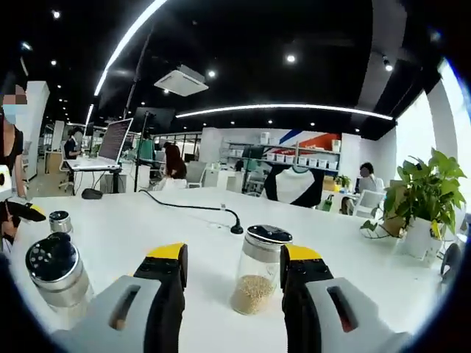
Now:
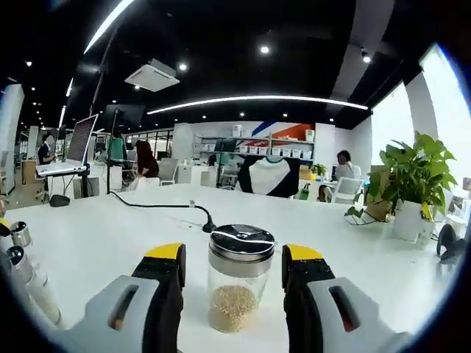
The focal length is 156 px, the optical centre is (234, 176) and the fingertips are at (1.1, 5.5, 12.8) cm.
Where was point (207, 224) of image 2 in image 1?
[235, 226]
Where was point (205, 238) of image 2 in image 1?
[233, 238]
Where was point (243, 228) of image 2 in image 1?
[270, 228]
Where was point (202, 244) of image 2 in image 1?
[229, 243]
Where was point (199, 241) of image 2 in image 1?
[228, 240]
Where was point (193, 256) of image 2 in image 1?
[221, 254]
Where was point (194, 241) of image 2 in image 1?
[222, 240]
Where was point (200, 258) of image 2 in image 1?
[228, 255]
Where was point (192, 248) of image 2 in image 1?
[221, 246]
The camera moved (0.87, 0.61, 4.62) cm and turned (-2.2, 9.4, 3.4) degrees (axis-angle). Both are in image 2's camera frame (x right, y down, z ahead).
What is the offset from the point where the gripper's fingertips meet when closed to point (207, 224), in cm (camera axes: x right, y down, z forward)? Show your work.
In image 1: (235, 226)
Lens distortion: small
With the camera's turn undone = (235, 226) rotated by (2.2, -9.4, -3.4) degrees = (212, 221)
Disparity in x = 212 - 207 = 5 px, too small to triangulate
Estimated depth ≈ 37.1 cm
Right of the camera ≈ -6.5 cm
Down from the camera ≈ 12.1 cm
From the fingertips = (right, down, depth) - fingertips = (-6.5, 12.1, 37.1) - (1.1, 5.5, 12.8) = (-7.6, 6.6, 24.3) cm
Between the fingers? no
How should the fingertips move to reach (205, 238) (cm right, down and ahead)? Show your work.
In image 1: (233, 238)
Lens distortion: small
With the camera's turn undone = (233, 238) rotated by (2.2, -9.4, -3.4) degrees = (211, 233)
Disparity in x = 211 - 205 = 6 px, too small to triangulate
Estimated depth ≈ 33.6 cm
Right of the camera ≈ -6.6 cm
Down from the camera ≈ 14.5 cm
From the fingertips = (right, down, depth) - fingertips = (-6.6, 14.5, 33.6) - (1.1, 5.5, 12.8) = (-7.7, 9.0, 20.8) cm
Between the fingers? no
